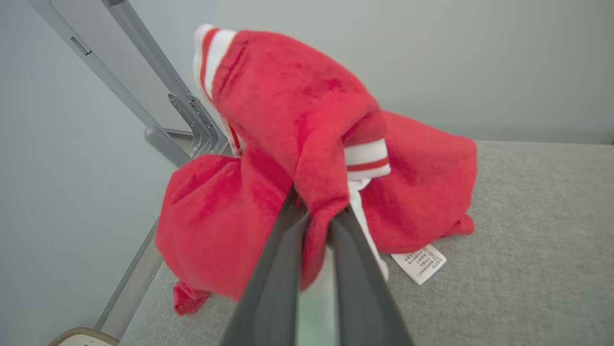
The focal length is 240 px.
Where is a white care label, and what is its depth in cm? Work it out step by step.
Pixel: (419, 263)
Opposite edges: (404, 272), (431, 245)
Size in the image = √((431 − 404)² + (272 − 245)²) = 38 px
Physical size ≈ 2.6 cm
Distance = focal length × physical size ÷ size in the image = 240 × 2.6 ÷ 38 = 16.4 cm
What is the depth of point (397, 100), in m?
0.475
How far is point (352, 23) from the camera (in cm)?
38.7
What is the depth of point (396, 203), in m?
0.138
